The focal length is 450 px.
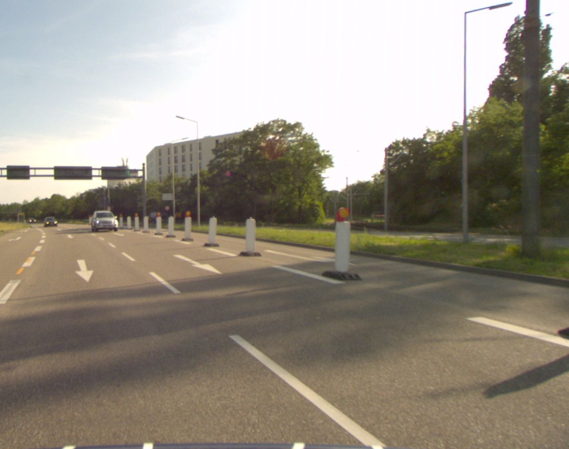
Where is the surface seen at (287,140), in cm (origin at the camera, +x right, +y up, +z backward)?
(-29, 1020, -5659)

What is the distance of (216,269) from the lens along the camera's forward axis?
1231 cm

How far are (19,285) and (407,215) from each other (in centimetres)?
4754

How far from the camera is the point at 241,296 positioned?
8.50m

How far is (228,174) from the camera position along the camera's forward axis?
52194mm

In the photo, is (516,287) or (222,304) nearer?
(222,304)

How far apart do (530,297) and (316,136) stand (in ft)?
165

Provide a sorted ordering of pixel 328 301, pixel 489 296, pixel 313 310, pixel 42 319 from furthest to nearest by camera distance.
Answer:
pixel 489 296, pixel 328 301, pixel 313 310, pixel 42 319

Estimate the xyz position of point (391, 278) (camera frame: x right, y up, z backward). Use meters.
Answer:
(2.11, -1.18, -10.98)

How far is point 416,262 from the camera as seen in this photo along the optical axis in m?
12.8

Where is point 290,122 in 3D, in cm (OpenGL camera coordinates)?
(2, 1318, -6017)

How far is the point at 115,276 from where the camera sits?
10.9m

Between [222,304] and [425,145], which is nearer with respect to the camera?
[222,304]

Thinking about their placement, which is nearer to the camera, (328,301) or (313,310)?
(313,310)

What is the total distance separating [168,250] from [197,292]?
912 centimetres

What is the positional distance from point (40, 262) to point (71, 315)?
28.8 ft

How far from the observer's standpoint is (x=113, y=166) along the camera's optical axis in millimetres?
47240

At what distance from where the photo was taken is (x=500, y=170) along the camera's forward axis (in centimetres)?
4532

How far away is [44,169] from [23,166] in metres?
2.29

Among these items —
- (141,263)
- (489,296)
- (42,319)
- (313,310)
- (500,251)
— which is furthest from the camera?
(500,251)

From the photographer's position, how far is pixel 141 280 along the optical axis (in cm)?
1028

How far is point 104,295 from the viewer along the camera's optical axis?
8487 mm

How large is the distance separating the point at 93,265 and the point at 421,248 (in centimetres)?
1083
